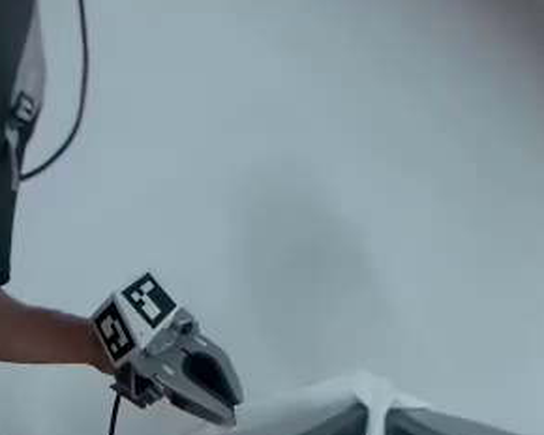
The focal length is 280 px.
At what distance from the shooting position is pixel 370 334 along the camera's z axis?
2.367 ft

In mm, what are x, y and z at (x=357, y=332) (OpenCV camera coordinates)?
(226, 323, 719)

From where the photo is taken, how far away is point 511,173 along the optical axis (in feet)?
2.519

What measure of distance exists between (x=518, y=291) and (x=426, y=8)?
43.47 inches

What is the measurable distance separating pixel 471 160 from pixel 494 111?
0.762ft

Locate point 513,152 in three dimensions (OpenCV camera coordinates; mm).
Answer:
(832, -277, 769)

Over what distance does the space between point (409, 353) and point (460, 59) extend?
1.023 meters

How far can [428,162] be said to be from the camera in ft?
2.509

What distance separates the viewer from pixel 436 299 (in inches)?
29.41

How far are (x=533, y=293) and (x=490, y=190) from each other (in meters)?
0.488

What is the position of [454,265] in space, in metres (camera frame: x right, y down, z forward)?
(0.571, 0.141, 0.753)

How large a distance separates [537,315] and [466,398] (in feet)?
1.547

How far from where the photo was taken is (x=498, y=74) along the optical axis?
784 millimetres

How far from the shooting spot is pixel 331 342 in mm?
714

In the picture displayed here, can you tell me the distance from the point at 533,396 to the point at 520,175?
1.019m

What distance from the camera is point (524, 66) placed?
78.5 cm

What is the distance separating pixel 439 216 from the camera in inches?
29.89

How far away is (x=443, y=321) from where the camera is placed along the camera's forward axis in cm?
74.1
